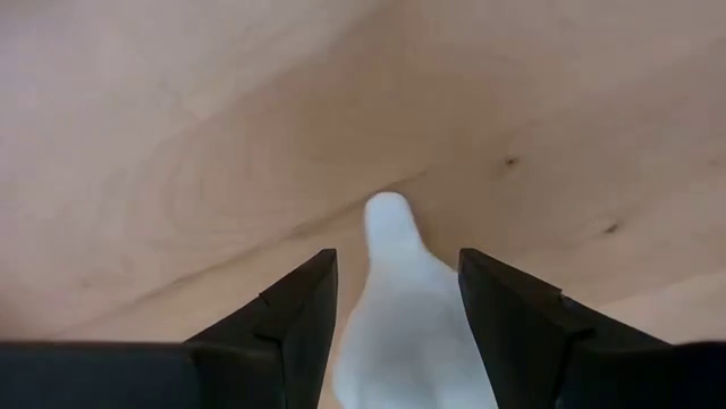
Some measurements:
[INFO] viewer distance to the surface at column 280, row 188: 12.4 centimeters.
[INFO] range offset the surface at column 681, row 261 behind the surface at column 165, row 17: 4.1 centimeters.
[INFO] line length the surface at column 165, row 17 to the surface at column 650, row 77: 13.8 centimeters.
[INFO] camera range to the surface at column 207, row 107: 11.1 centimeters.
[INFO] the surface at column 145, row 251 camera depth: 13.8 centimeters.
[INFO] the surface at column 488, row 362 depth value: 8.8 centimeters.
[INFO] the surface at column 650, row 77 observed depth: 10.6 centimeters.
